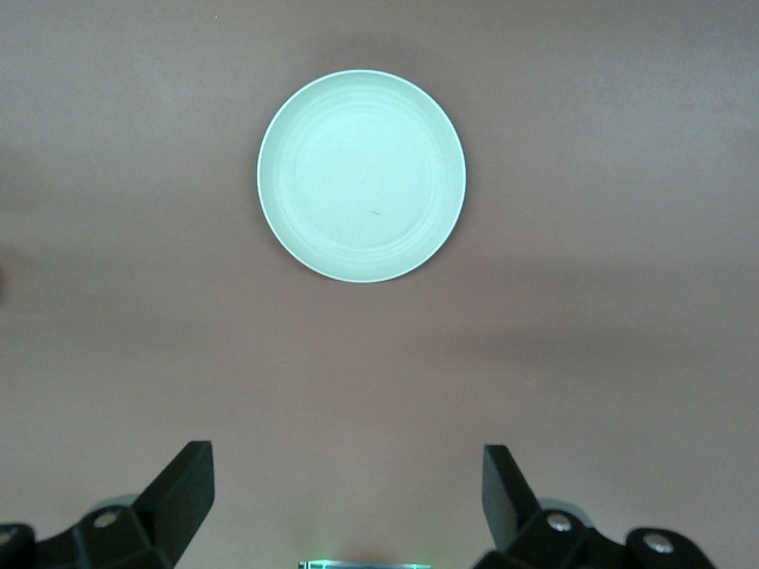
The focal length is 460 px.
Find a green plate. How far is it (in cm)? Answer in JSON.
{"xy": [362, 171], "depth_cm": 51.3}
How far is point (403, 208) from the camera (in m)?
0.522
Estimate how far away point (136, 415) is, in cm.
60.1
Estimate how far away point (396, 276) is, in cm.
54.8
